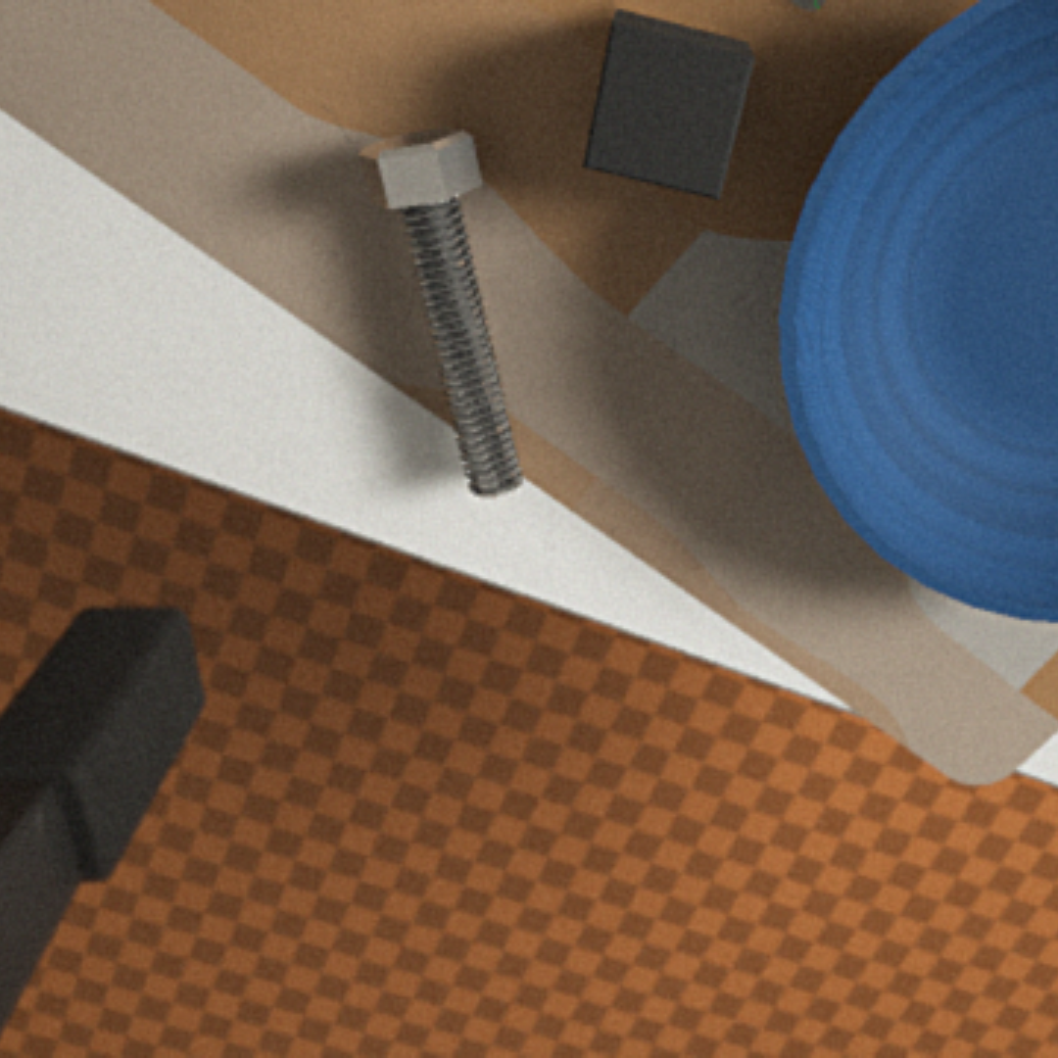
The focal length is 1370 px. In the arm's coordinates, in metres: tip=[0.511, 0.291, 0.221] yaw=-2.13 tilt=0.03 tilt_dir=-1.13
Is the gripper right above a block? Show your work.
Block: at (668, 104)
Spot straight below the gripper: (678, 174)
Offset right in the image ≈ -0.002 m
Offset up in the image ≈ 0.012 m
Image right, in the arm's axes = (cos(yaw), sin(yaw)) = (cos(-2.13), sin(-2.13)) = (-0.531, -0.848)
Image up, in the arm's axes = (-sin(yaw), cos(yaw)) = (0.848, -0.531)
Move = offset right · image right + offset up · image up = -0.002 · (-0.531, -0.848) + 0.012 · (0.848, -0.531) = (0.011, -0.005) m
Goal = tip + move = (0.511, 0.291) + (0.011, -0.005) = (0.522, 0.286) m
Length of the move = √(0.011² + (-0.005)²) = 0.012 m
Lined up (within 0.02 m)? 0.012 < 0.02, so yes
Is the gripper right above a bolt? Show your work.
Bolt: at (451, 292)
Spot straight below the gripper: (678, 174)
Offset right in the image ≈ -0.044 m
Offset up in the image ≈ -0.024 m
Image right, in the arm's axes = (cos(yaw), sin(yaw)) = (cos(-2.13), sin(-2.13)) = (-0.531, -0.848)
Image up, in the arm's axes = (-sin(yaw), cos(yaw)) = (0.848, -0.531)
Move = offset right · image right + offset up · image up = -0.044 · (-0.531, -0.848) + (-0.024) · (0.848, -0.531) = (0.003, 0.050) m
Goal = tip + move = (0.511, 0.291) + (0.003, 0.050) = (0.514, 0.341) m
Length of the move = √(0.003² + 0.050²) = 0.050 m
Lined up (within 0.02 m)? 0.050 ≥ 0.02, so no
